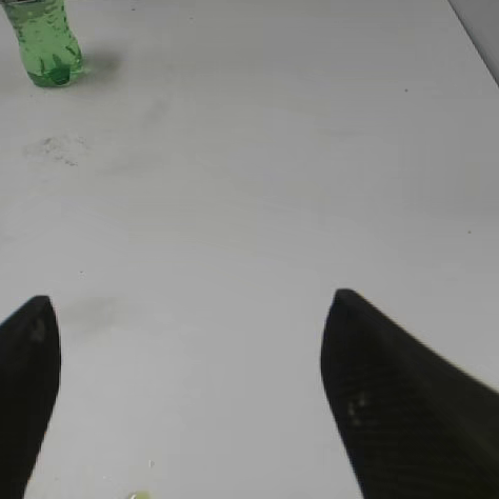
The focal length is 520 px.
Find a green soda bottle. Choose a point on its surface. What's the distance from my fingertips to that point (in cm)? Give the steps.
Where the fingertips would meet: at (193, 335), depth ≈ 12.1 cm
Green soda bottle: at (52, 57), depth ≈ 51.5 cm
Ahead = object depth − fingertip depth = 51.5 − 12.1 = 39.4 cm
Right of the fingertips ≈ -14.4 cm
Down from the fingertips ≈ -19.4 cm
Distance = √(ahead² + right² + down²) = √(39.4² + (-14.4)² + (-19.4)²) = 46.2 cm
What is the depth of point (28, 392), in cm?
9.9
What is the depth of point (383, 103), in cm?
49.5
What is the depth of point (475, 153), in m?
0.452
